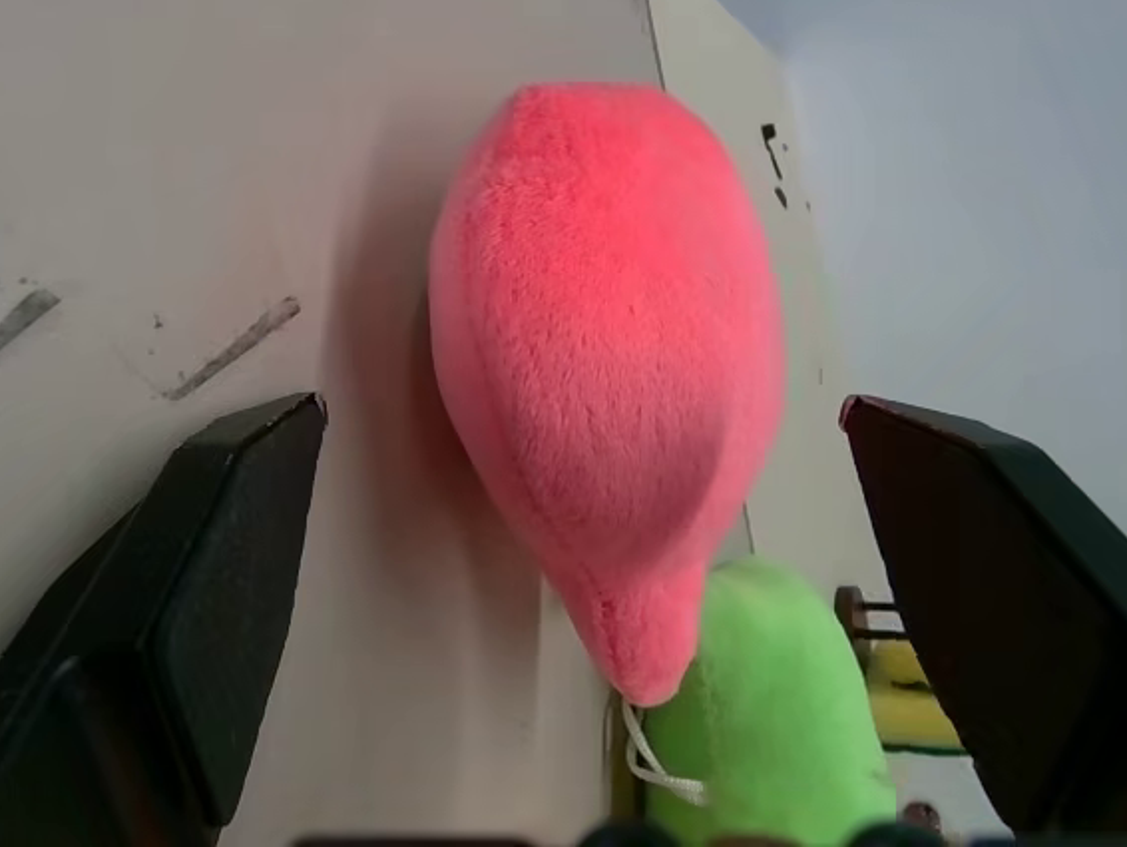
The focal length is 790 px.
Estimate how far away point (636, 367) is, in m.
0.10
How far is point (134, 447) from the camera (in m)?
0.09
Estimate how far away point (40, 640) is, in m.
0.06
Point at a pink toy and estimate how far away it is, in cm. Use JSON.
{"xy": [604, 307], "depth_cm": 10.4}
